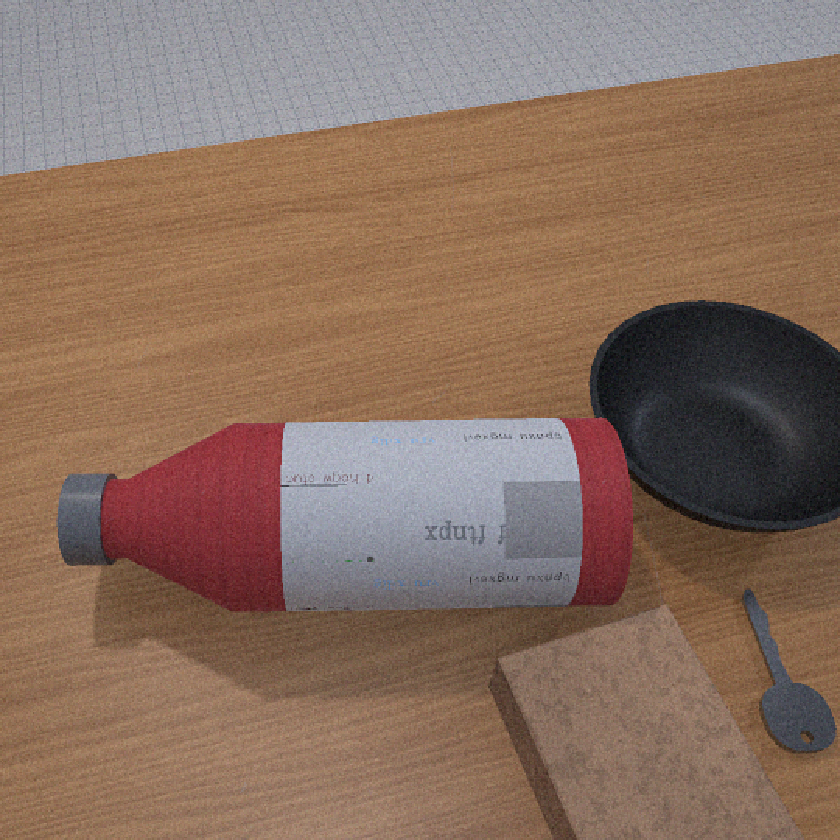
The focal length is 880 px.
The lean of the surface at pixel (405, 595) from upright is 4°.
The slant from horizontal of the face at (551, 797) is 89°.
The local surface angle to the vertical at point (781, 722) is 90°.
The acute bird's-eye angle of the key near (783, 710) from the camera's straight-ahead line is 11°.
